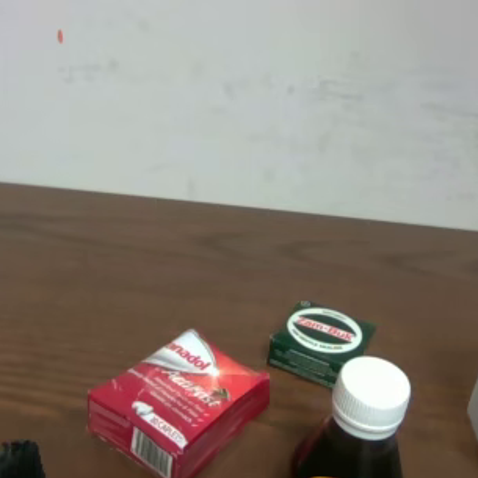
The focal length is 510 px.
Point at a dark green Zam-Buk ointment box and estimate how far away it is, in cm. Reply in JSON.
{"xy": [323, 337], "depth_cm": 37.1}
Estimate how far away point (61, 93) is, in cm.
54.9
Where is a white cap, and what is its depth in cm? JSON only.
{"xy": [372, 389], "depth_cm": 20.4}
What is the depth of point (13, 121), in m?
0.566
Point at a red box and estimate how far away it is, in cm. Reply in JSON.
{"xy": [170, 409], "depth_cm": 28.1}
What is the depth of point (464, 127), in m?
0.568
